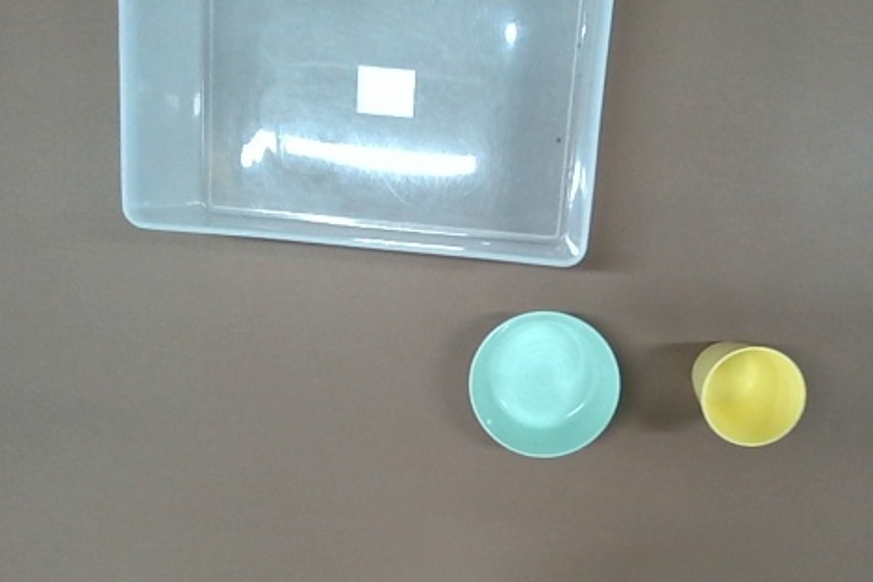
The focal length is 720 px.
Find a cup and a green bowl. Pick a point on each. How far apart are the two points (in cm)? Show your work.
Cup: pixel (749, 390), depth ≈ 59.0 cm
Green bowl: pixel (544, 377), depth ≈ 61.7 cm
Offset in the image plane ≈ 16.9 cm
Depth offset = 61.7 - 59.0 = 2.7 cm
Total distance = √(offset in the image plane² + depth offset²) = √(16.9² + 2.7²) = 17.1 cm
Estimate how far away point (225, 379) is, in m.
0.614
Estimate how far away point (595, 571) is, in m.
0.653
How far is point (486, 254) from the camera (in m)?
0.505
